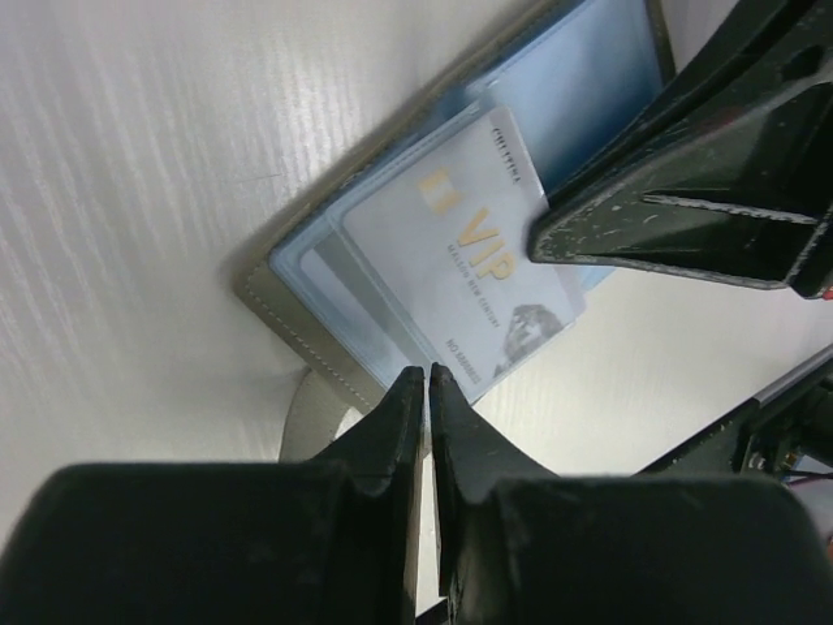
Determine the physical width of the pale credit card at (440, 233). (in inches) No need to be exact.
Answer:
2 in, roughly.
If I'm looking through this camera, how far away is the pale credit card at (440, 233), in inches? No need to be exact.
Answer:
6 in or so.
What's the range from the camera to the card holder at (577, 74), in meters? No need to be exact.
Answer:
I'd say 0.15 m.
